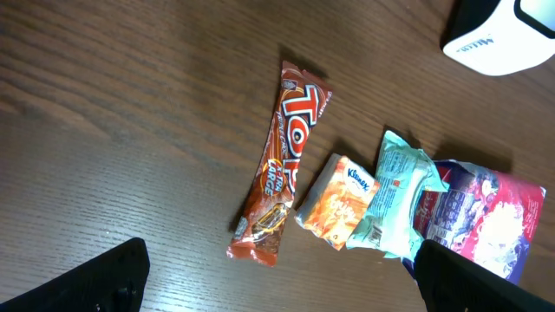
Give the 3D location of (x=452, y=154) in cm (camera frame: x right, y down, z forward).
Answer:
(19.8, -0.2, 32.1)

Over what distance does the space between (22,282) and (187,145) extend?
162 millimetres

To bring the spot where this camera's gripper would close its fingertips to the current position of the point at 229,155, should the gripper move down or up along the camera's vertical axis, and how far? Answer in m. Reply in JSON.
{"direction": "up", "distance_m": 0.035}

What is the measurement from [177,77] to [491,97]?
345 millimetres

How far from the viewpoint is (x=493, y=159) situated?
1.120 ft

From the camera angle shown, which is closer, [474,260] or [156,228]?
[156,228]

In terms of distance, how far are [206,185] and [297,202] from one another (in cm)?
8.8

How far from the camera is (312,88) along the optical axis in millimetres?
233

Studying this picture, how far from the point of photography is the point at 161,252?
24.2cm

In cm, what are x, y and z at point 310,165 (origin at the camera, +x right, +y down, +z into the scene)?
(3.0, 0.9, 27.1)

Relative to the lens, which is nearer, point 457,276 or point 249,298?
point 457,276

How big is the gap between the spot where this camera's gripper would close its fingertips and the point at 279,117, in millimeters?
158

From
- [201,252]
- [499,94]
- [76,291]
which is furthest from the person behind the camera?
[499,94]

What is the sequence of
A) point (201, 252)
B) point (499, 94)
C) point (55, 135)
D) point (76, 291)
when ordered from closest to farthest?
point (76, 291) → point (55, 135) → point (201, 252) → point (499, 94)

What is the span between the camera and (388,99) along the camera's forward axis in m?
0.29

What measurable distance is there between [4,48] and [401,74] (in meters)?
0.33

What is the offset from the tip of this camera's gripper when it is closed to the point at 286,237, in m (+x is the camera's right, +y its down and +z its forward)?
(0.008, 0.046, 0.179)

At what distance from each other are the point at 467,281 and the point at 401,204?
0.629 feet

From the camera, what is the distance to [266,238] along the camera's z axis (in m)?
0.25

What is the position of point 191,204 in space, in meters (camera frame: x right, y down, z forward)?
(-0.077, 0.042, 0.244)

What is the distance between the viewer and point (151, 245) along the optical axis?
239 millimetres

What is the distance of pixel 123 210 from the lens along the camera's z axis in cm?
22.8

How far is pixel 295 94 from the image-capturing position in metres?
0.23

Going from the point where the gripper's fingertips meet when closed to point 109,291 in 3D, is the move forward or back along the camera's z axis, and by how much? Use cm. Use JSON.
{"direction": "back", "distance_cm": 1.7}

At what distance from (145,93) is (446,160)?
0.29 meters

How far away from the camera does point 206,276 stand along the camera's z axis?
256mm
